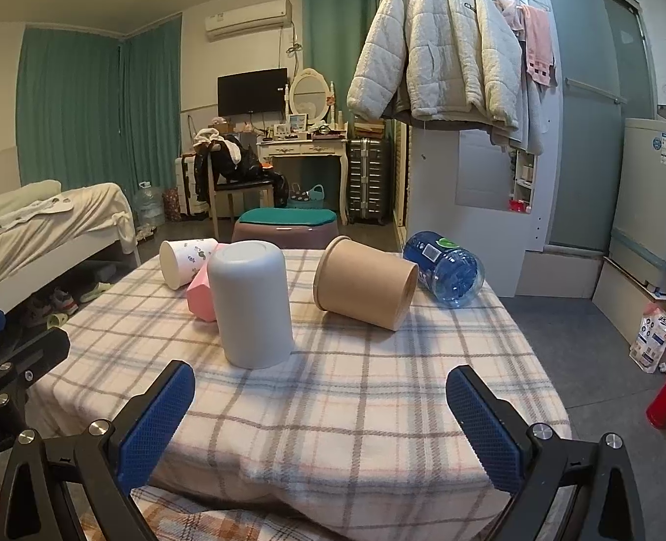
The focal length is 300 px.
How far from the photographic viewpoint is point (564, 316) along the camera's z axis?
1.185 m

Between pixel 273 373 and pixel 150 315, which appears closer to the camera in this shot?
pixel 273 373

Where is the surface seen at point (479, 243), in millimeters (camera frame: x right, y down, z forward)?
(673, -128, 1276)

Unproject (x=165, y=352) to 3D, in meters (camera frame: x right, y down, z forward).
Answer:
(-0.172, 0.084, 0.270)

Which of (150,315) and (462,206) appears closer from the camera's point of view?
(150,315)

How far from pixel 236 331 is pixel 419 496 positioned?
0.197 meters

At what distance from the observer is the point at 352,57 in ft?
7.430

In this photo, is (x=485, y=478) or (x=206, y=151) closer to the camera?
(x=485, y=478)

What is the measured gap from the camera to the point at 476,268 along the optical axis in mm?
345

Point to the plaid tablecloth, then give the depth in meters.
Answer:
(371, 388), 0.238 meters

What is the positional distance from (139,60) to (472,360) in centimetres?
425.5

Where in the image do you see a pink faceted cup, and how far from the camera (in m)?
(201, 297), 0.310 m

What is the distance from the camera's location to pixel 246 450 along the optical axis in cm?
17.8

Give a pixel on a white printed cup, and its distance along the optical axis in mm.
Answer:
[186,261], 380 mm

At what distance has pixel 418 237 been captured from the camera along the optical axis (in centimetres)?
40.4

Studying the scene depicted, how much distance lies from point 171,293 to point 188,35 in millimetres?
3502

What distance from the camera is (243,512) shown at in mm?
180

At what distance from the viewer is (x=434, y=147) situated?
113.5 centimetres

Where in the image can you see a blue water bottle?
(443,269)

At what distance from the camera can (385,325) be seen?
0.295m

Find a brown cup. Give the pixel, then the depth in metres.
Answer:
(365, 287), 0.289 metres

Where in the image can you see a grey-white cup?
(252,310)

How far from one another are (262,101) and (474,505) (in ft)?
9.968
